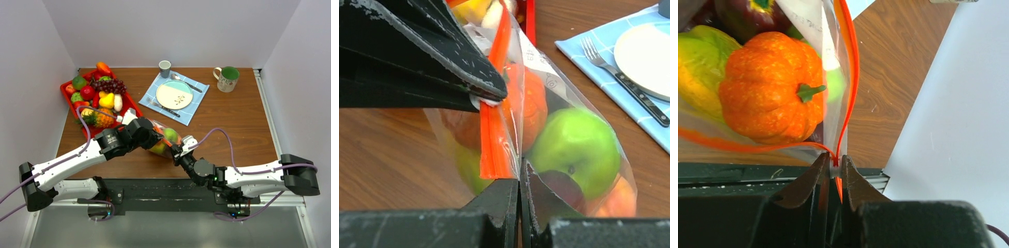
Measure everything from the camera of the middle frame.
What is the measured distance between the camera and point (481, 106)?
0.144 m

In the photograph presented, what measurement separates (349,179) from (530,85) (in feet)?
1.054

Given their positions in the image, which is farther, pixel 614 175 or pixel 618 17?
pixel 618 17

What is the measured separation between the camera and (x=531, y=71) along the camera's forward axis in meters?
0.187

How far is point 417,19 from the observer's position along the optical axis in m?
0.119

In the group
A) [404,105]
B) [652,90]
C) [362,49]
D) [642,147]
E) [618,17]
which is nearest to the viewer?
[362,49]

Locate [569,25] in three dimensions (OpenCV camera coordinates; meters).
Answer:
(0.132, -0.198, 0.551)

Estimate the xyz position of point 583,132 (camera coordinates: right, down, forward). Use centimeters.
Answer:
(5.6, 0.6, 18.9)

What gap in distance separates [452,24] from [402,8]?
0.028 meters

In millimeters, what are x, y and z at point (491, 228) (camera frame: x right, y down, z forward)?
(-2, 15, 38)

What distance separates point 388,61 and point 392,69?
1.9 centimetres

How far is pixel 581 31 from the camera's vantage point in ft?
1.744

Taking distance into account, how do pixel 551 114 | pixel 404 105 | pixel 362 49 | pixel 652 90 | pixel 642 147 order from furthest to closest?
pixel 652 90 > pixel 642 147 > pixel 551 114 > pixel 404 105 > pixel 362 49

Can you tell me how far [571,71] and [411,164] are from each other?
0.293 metres

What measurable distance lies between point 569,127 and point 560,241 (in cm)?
15.9

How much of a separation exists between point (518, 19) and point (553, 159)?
421 mm

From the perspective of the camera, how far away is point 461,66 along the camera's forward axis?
0.124 meters

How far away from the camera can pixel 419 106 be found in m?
0.136

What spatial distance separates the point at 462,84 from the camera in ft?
0.411

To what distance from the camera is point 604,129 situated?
8.04 inches

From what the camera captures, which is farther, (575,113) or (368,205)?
(368,205)

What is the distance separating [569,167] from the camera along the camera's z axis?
17.4cm
